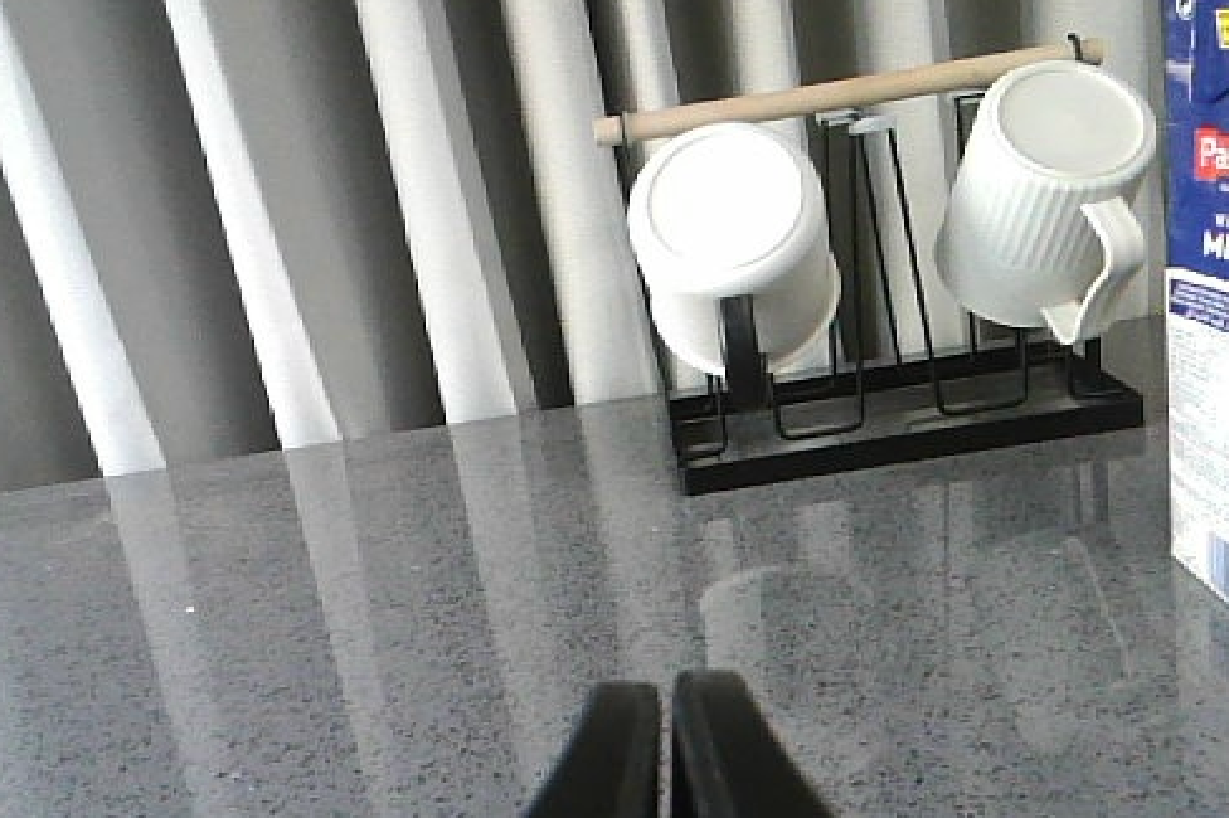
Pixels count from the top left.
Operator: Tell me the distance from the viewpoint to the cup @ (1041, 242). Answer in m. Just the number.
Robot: 0.537
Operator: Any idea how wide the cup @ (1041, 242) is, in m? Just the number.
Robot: 0.080
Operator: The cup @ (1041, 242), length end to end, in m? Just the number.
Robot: 0.117
